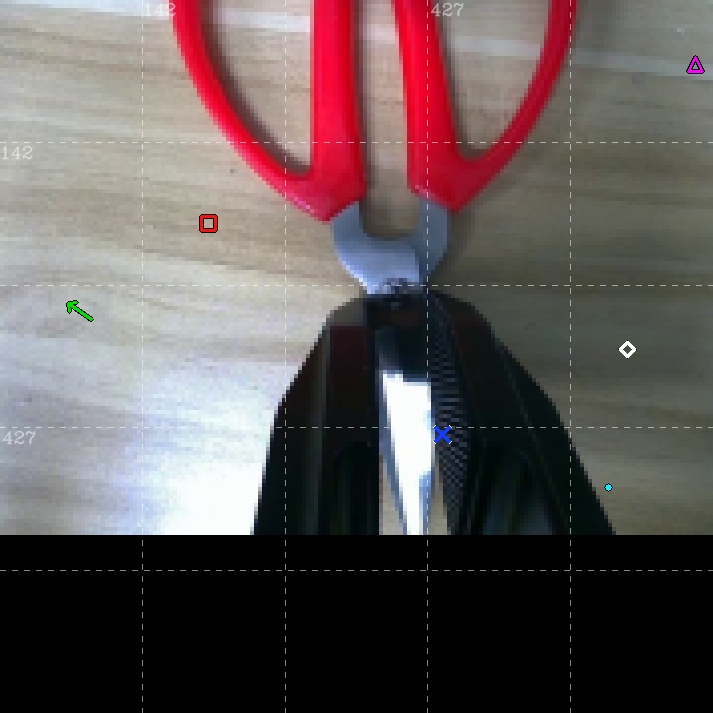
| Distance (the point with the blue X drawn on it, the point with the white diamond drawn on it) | 6cm |
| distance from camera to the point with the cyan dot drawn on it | 11cm |
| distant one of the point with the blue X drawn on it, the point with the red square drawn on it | the point with the red square drawn on it |
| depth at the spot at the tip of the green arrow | 11cm |
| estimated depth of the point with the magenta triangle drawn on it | 11cm |
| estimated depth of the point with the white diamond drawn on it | 11cm |
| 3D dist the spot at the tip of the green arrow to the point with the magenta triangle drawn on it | 17cm |
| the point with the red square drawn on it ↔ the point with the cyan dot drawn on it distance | 12cm |
